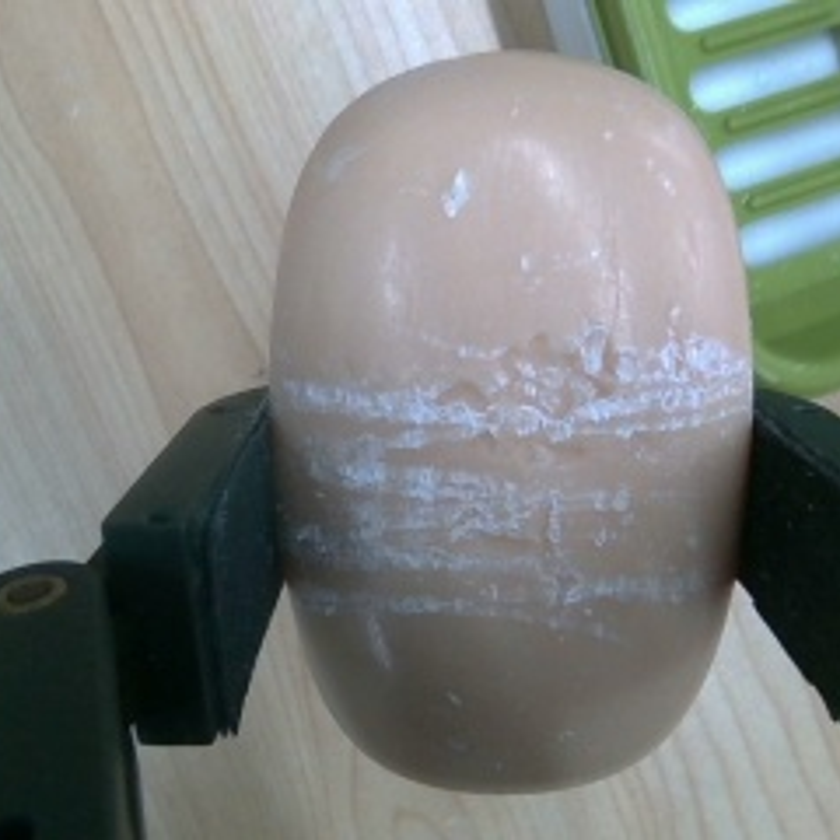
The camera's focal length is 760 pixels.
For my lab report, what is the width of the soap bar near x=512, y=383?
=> roughly 5.0 centimeters
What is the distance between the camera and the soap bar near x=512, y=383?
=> roughly 7.3 centimeters
